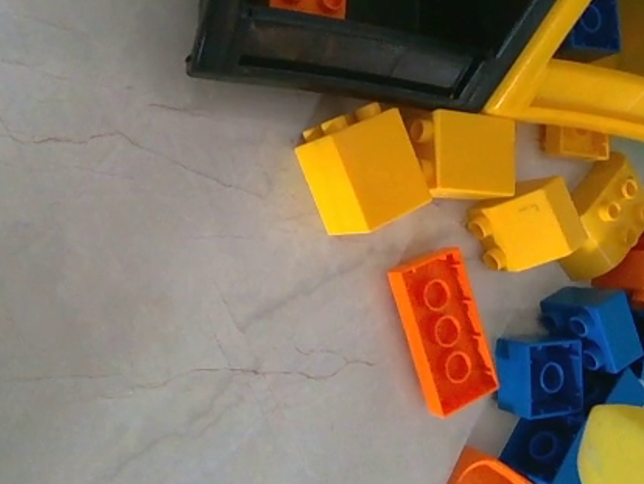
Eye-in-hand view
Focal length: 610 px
depth of the surface at (190, 81)
22.5 cm
How far is the surface at (299, 268) away from the surface at (190, 81)?
8.4 cm
Depth check: is the surface at (543, 388) in front of the surface at (604, 414) from the camera's point of view? (yes/no)
no
Please report the distance between the lens and the surface at (179, 285).
22.3 cm
How much is the distance from the surface at (604, 414) to the surface at (543, 388)?
19.0 cm
Tell me how far into the scene the surface at (299, 268) sits, measured from the camera.
24.5 cm
Depth to the surface at (598, 75), please.
25.4 cm
In this image, is the surface at (464, 476) over 10 cm away from the camera? (yes/no)
yes
